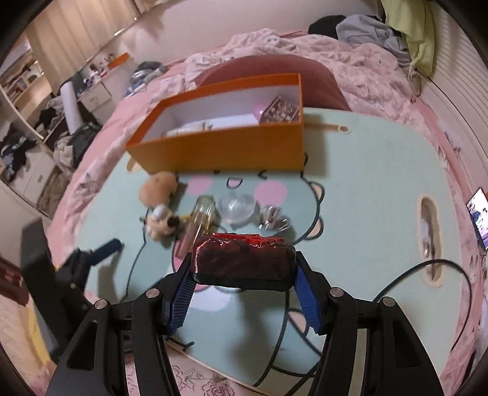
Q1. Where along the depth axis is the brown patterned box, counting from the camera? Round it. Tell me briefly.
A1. It's 9 in away.

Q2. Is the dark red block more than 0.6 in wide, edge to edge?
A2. Yes.

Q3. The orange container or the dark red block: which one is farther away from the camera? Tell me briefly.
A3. the orange container

